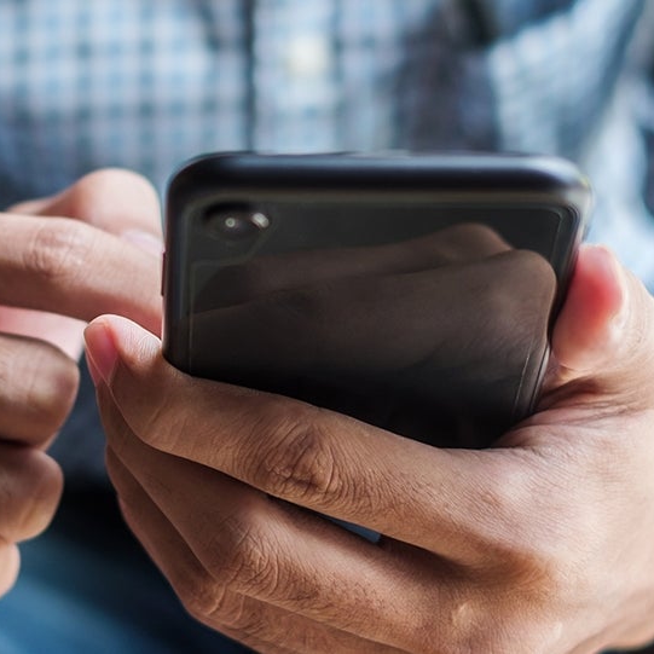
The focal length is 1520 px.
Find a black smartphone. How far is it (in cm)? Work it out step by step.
Location: (374, 281)
Opposite edges: (165, 270), (563, 293)
Size in pixels = √((563 - 165)² + (293 - 270)²) = 399 px
Real size ≈ 7.4 cm
Depth = focal length · real size / size in pixels = 1520 · 7.4 / 399 = 28.2 cm
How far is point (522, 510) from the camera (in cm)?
30.3
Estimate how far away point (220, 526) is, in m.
0.31
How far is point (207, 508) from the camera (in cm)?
31.0
